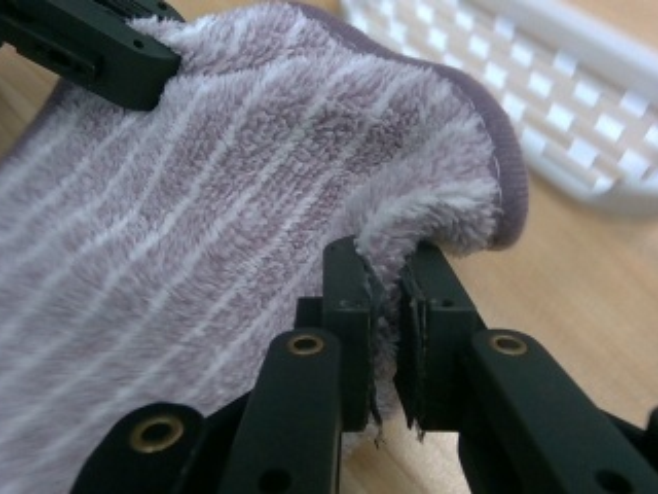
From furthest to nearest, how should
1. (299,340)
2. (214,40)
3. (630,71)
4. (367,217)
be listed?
(630,71)
(214,40)
(367,217)
(299,340)

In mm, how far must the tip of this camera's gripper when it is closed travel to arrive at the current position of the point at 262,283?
35

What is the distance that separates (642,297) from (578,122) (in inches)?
2.88

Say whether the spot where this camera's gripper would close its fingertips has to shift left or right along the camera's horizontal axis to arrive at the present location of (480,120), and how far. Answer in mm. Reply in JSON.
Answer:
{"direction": "right", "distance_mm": 21}

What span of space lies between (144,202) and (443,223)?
9.9 centimetres

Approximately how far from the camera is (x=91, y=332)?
0.425 ft

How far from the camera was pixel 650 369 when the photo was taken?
0.438ft

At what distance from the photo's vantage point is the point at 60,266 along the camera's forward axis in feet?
0.47

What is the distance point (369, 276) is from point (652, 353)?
107mm

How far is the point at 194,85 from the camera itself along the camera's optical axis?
0.430 ft

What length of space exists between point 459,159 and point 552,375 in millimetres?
49

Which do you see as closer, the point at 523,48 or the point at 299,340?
the point at 299,340

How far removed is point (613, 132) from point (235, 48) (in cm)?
14.6

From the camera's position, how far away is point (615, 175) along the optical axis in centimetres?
16.1

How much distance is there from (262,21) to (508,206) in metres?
0.08

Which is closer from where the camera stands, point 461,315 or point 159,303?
point 461,315

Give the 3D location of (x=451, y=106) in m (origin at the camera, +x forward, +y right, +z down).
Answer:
(0.098, 0.027, -0.031)

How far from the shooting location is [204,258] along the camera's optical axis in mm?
137

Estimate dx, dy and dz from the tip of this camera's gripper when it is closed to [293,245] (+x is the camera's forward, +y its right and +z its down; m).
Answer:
(0.015, -0.021, -0.007)

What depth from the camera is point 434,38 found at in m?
0.20

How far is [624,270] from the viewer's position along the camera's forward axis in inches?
5.85

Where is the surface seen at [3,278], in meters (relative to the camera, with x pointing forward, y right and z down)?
(0.143, -0.104, 0.010)

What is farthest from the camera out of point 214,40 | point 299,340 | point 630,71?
point 630,71

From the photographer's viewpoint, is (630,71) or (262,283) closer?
(262,283)

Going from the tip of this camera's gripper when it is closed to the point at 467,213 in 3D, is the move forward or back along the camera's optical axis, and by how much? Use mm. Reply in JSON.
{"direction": "back", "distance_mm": 24}

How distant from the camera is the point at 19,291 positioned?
0.460 feet

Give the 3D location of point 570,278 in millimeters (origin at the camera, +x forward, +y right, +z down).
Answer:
(149, 82, 11)
